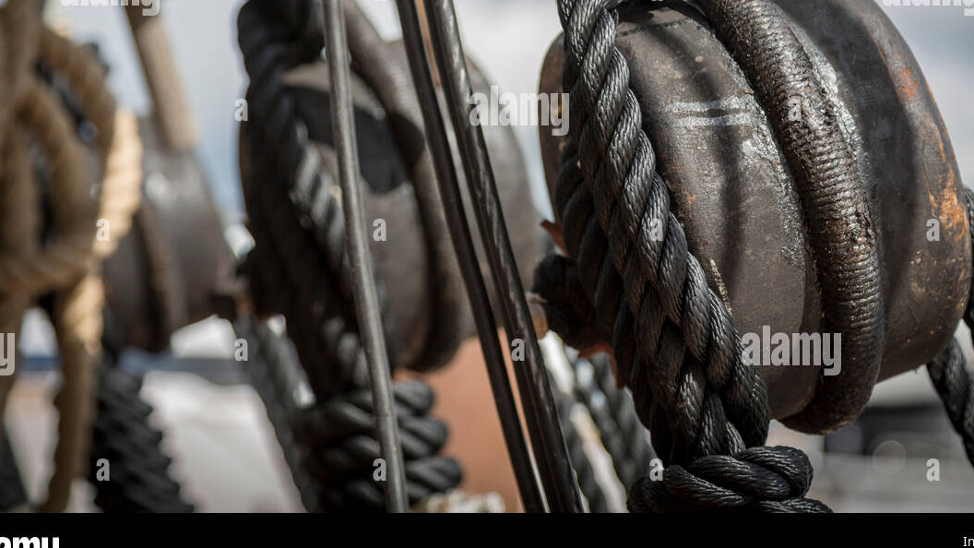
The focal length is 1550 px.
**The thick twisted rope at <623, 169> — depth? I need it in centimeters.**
The z-distance from the camera to the thick twisted rope at <623, 169> is 59.2 centimeters.

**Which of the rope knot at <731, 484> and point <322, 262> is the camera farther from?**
From the camera's viewpoint, the farther of the rope knot at <731, 484> and point <322, 262> is point <322, 262>.

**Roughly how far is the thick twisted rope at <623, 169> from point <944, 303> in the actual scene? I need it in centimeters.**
As the crow flies, the thick twisted rope at <623, 169> to point <944, 303> is 15.9 centimeters.

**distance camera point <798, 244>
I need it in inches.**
The camera is separated from point <798, 244> by 24.2 inches.

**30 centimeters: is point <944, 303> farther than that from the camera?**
yes

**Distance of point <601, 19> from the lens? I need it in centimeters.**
Point <601, 19> lies at roughly 60.9 centimeters from the camera.

